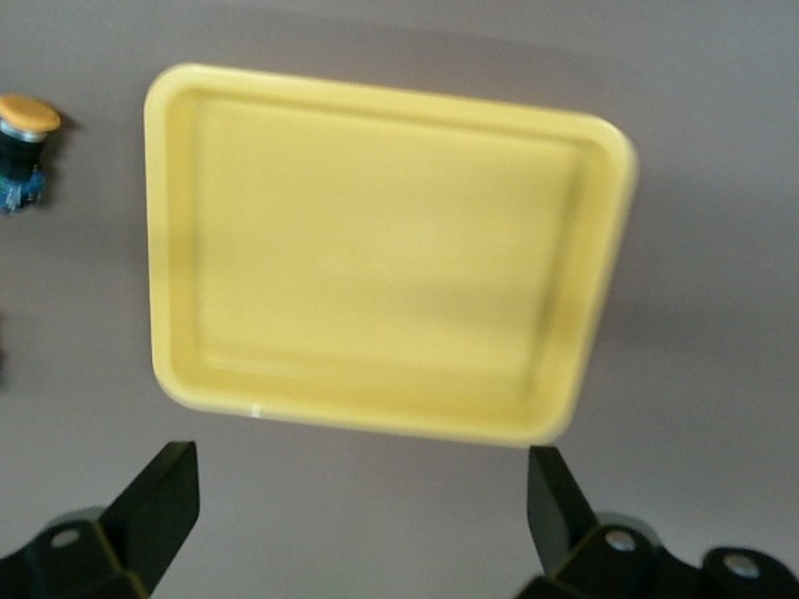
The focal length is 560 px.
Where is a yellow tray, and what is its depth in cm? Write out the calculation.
Position in the image: (379, 258)
Endpoints: (149, 231), (604, 287)
Size in the image = √((604 − 149)² + (287 − 231)²) = 458 px
Physical size ≈ 33.2 cm
Depth = focal length × physical size / size in the image = 560 × 33.2 / 458 = 40.6 cm
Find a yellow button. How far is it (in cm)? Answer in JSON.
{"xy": [28, 113], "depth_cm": 37.8}
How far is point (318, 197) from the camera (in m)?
0.417
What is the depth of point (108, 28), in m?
0.381
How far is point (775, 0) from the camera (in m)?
0.366
